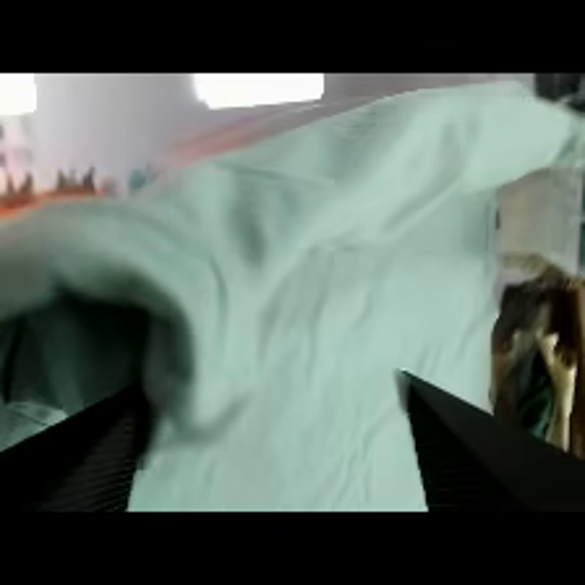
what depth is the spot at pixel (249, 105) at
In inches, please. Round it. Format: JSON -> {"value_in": 14}
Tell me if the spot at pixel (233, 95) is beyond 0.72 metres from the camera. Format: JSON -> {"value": false}
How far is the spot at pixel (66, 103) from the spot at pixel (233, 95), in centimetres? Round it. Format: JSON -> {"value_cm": 11}
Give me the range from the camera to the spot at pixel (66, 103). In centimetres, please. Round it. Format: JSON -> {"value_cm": 25}
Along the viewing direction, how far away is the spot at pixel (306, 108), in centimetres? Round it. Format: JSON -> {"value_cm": 39}
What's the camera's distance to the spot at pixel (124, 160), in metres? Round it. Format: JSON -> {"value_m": 0.28}
